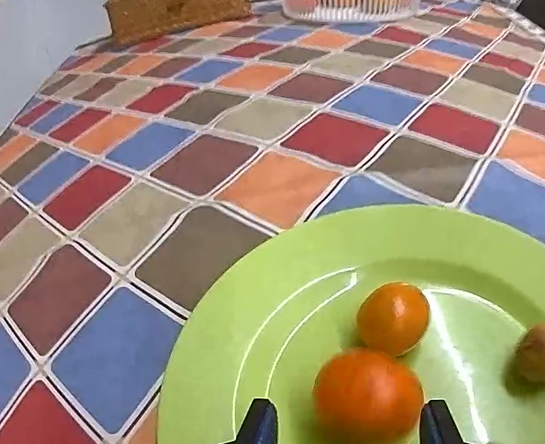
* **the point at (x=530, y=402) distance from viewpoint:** 145 millimeters
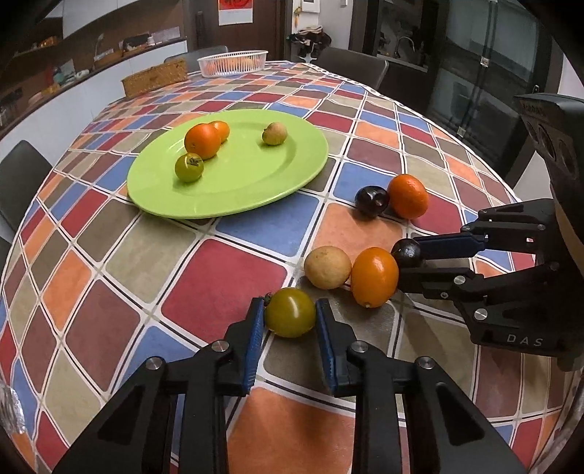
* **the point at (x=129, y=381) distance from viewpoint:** 53 millimeters
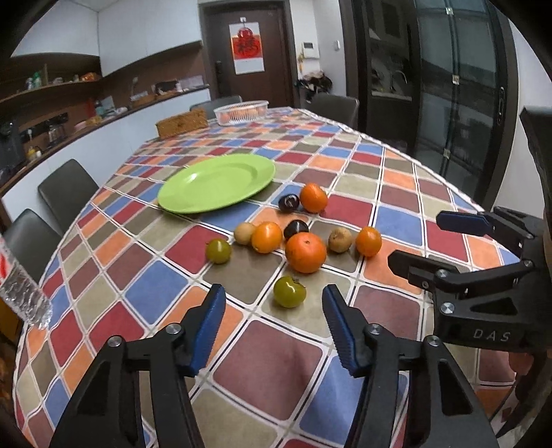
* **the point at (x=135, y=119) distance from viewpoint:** 1492 millimeters
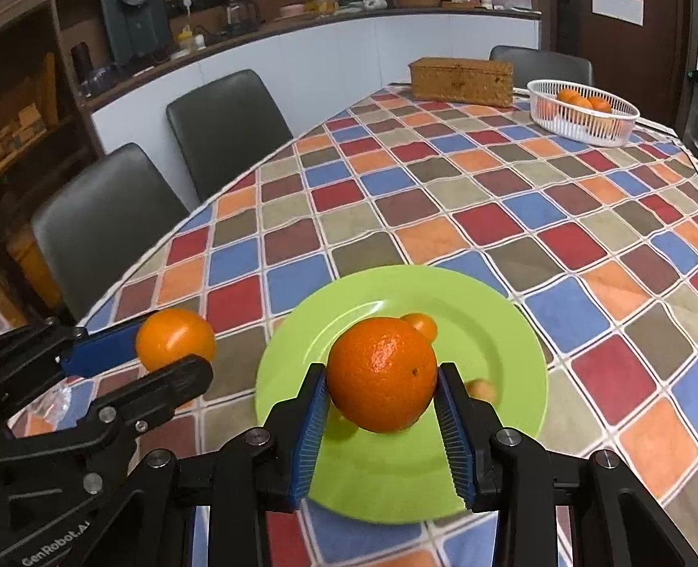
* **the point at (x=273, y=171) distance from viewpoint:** 575 millimeters
